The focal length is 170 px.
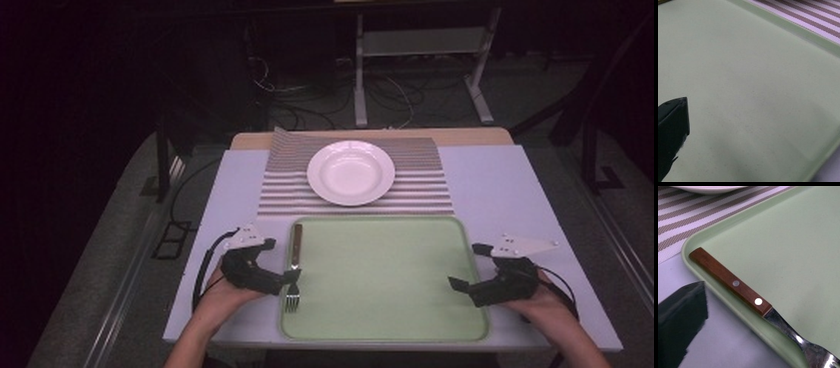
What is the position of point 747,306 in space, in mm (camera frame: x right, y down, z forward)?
(-1, 27, 154)

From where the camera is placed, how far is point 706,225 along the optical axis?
0.720 feet

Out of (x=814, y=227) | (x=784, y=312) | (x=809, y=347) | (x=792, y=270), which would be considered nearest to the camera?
(x=809, y=347)

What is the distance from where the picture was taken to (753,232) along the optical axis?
21.4 cm

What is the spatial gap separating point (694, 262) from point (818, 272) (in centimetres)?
13.6

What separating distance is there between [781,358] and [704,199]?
0.236 m

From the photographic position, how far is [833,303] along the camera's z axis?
0.159m

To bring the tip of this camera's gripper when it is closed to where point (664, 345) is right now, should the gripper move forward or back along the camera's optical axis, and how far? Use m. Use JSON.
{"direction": "back", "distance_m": 0.051}

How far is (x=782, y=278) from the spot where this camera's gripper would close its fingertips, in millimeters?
64

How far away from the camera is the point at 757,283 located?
0.170 m

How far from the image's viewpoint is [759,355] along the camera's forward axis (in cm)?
13.2

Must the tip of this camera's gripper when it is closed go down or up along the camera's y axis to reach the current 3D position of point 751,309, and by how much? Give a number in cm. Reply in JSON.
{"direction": "down", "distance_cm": 2.2}

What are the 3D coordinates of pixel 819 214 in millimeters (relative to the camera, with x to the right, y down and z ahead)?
(114, -101, 252)

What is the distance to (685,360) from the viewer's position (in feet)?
0.425

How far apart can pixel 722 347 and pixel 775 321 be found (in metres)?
0.048

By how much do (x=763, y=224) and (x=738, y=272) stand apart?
0.089 metres

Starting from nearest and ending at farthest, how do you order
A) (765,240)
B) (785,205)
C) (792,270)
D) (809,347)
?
(809,347)
(792,270)
(765,240)
(785,205)

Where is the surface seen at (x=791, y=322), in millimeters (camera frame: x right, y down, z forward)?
(38, 42, 146)

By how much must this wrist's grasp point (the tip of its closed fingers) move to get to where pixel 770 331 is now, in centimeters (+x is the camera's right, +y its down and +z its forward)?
(-0.5, 3.9, 3.0)

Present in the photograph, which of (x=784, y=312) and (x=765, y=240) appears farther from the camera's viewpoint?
(x=765, y=240)

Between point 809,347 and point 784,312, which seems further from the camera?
point 784,312

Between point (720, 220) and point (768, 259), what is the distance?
9.0 cm

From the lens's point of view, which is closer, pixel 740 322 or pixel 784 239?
pixel 740 322

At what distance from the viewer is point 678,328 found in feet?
0.222

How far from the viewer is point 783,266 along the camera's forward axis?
18.4cm

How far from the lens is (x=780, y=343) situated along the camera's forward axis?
0.135 meters

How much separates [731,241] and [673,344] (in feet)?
0.503
